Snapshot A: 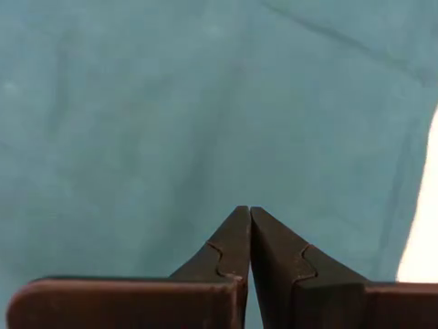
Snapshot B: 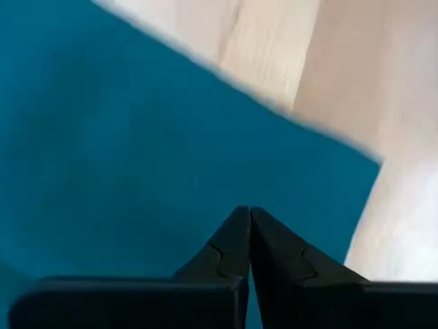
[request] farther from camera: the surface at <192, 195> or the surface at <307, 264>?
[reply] the surface at <192, 195>
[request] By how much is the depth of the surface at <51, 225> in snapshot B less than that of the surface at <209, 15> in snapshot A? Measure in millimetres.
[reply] 29 millimetres
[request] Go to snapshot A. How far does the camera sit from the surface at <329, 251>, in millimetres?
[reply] 139 millimetres
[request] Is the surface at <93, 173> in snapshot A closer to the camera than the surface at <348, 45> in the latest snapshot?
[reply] yes
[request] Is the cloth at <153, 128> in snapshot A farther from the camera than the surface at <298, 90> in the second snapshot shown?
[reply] no
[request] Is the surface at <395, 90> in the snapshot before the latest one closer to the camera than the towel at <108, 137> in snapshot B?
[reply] no
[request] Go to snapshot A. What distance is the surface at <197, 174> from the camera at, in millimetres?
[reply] 132 millimetres
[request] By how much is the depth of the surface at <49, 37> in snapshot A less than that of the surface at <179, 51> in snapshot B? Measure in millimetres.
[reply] 23 millimetres
